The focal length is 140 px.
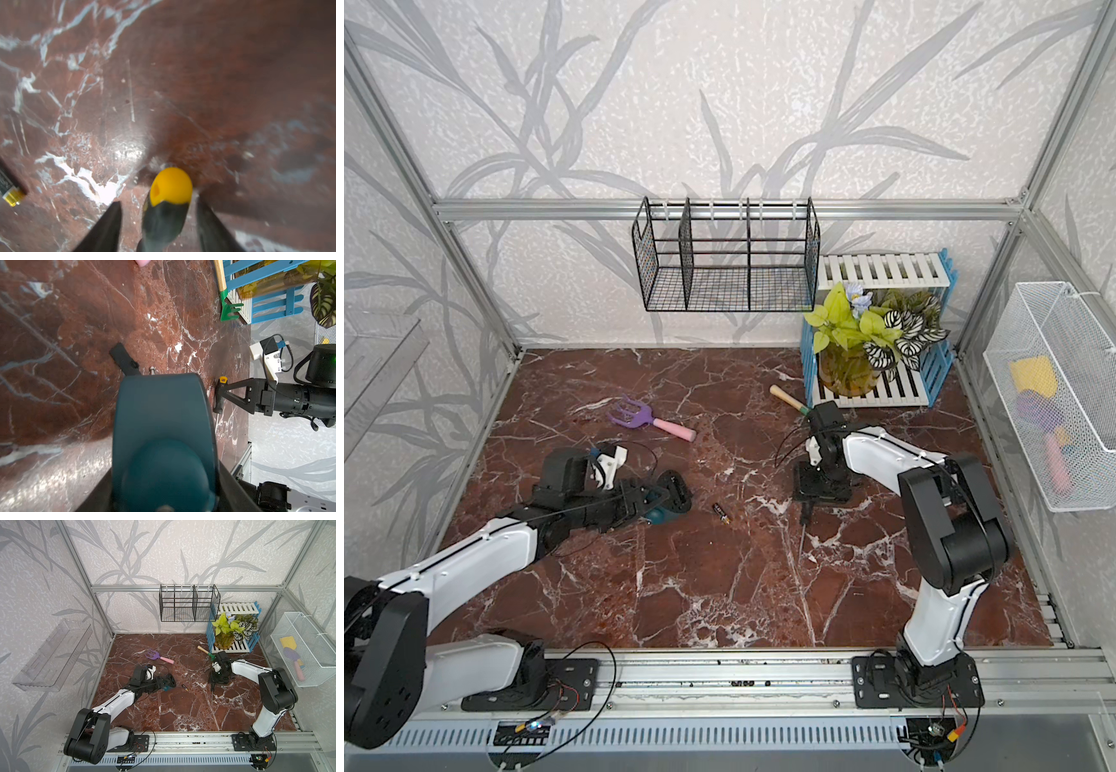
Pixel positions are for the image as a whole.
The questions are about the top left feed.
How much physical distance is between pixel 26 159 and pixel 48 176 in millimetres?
27

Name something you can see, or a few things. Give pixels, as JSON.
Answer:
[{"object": "screwdriver", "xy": [166, 218]}]

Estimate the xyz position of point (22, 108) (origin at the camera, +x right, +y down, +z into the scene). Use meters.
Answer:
(-0.120, -0.013, 0.108)

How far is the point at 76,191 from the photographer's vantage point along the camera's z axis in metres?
0.125

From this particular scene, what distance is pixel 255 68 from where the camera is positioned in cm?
6.9

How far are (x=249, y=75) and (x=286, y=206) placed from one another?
0.075m

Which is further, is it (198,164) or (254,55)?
(198,164)

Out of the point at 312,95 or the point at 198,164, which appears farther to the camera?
the point at 198,164

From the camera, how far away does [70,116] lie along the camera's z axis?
0.328 ft

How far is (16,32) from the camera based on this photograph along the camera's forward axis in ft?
0.289

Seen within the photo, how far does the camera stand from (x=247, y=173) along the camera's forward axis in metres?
0.086

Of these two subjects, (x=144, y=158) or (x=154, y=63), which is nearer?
(x=154, y=63)

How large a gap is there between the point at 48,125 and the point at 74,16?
78mm

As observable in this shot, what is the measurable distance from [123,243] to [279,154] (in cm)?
14.8

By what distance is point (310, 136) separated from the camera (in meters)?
0.074

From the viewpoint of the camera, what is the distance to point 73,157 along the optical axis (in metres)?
0.113

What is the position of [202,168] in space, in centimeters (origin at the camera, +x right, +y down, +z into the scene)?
(2.1, 2.5, 9.1)

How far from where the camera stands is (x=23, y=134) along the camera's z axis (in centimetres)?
11.7
